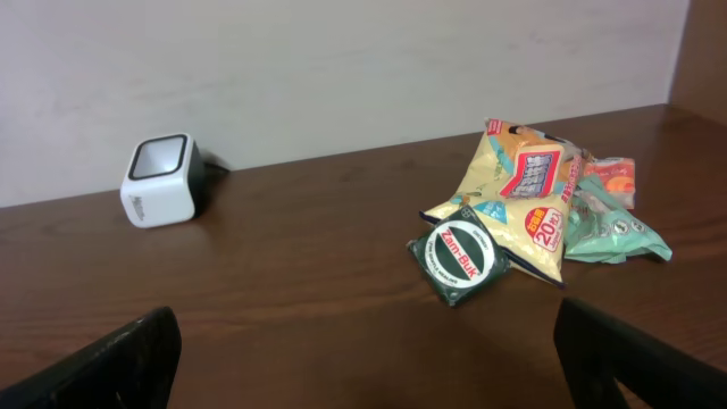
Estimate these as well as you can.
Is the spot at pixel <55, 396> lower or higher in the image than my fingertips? In the image, the spot at pixel <55, 396> appears lower than the fingertips.
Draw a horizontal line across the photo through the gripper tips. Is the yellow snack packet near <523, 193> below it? No.
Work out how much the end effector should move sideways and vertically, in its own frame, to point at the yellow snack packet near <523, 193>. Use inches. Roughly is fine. The sideways and vertical offset from the gripper's axis to the yellow snack packet near <523, 193> is 6 in to the right and 3 in down.
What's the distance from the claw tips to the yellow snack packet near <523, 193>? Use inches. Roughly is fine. From the end effector fingertips to the yellow snack packet near <523, 193> it is 12 in.
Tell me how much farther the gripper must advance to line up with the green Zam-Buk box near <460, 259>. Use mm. The remaining forward travel before the fingers are even with the green Zam-Buk box near <460, 259> is 188 mm.
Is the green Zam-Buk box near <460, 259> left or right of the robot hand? The green Zam-Buk box near <460, 259> is positioned to the gripper's right.
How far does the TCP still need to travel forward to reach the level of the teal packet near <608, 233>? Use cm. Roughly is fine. The gripper's remaining advance to be level with the teal packet near <608, 233> is 22 cm.
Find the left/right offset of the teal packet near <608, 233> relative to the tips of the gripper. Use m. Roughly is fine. To line the gripper up with the teal packet near <608, 233>, it needs to move 0.22 m to the right.
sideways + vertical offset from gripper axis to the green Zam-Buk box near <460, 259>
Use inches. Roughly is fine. To center the green Zam-Buk box near <460, 259> on the tool axis, the gripper moves 3 in to the right and 4 in down.
